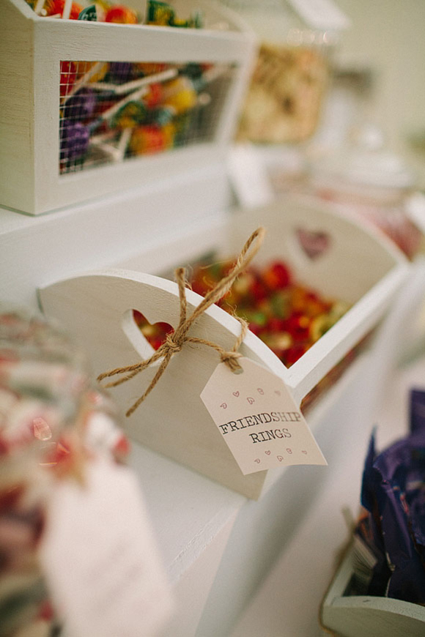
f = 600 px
### What's the distance from my viewpoint to the purple wrapped sweet at pixel (73, 140)?
about 0.443 m

### the depth at the knot in twine at pixel (187, 322)?
about 0.350 m

### The paper gift tag at pixel (258, 419) is how far from the camera?
about 0.342 m

### What depth would a depth sensor at the camera report for the spot at (27, 459)?
about 0.257 m

### Which sits further from the lens, the heart-shaped cutout at pixel (152, 329) or the spot at (47, 434)?
the heart-shaped cutout at pixel (152, 329)

### Can you measure the knot in twine at pixel (187, 322) to the paper gift tag at pixel (258, 419)?
about 0.069 m

### What is the direct line distance between the spot at (222, 520) and the spot at (143, 7)?
about 0.380 m

